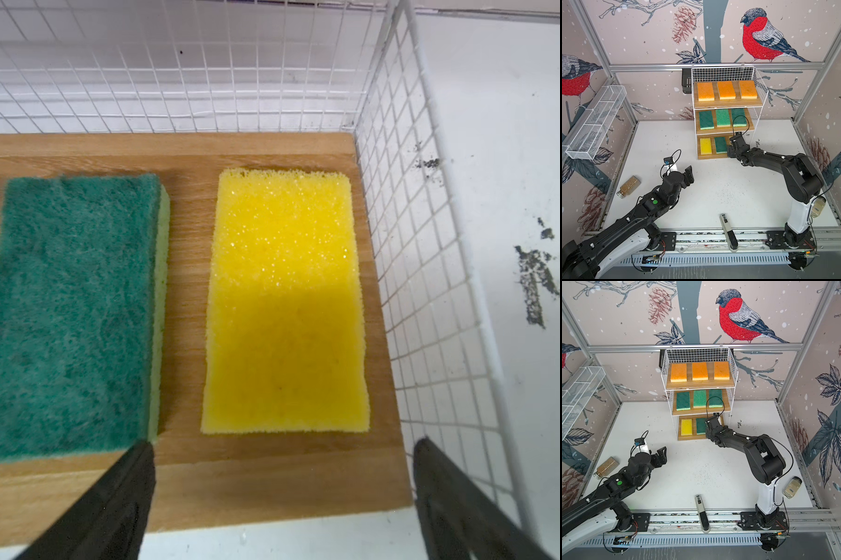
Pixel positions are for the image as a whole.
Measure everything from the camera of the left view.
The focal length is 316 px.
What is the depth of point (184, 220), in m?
0.172
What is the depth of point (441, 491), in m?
0.078
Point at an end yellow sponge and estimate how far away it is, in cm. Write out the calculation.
Pixel: (285, 300)
Opposite edges: (285, 170), (285, 431)
Size in pixels = 431 - 170 = 261 px
Physical size ≈ 11.6 cm
Distance from the camera = focal length × physical size / size in pixels = 316 × 11.6 / 261 = 14.0 cm
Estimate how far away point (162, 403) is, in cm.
14.2
